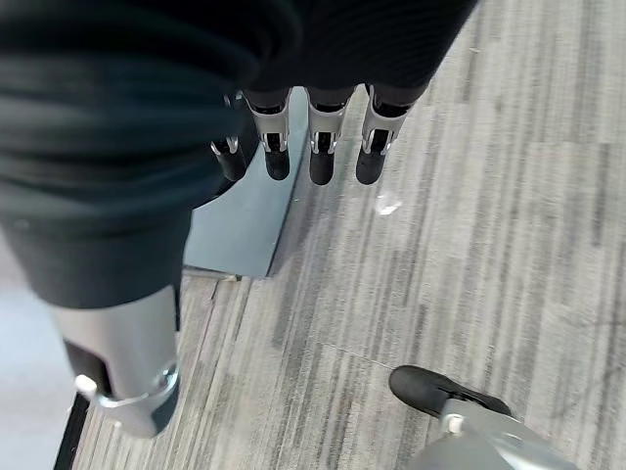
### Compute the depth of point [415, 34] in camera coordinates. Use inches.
3.1in

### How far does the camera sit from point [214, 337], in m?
0.871m

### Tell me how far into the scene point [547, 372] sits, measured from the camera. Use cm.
50.2cm

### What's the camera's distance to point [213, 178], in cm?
7.4cm

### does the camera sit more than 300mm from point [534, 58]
yep

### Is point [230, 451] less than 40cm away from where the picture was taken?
nope

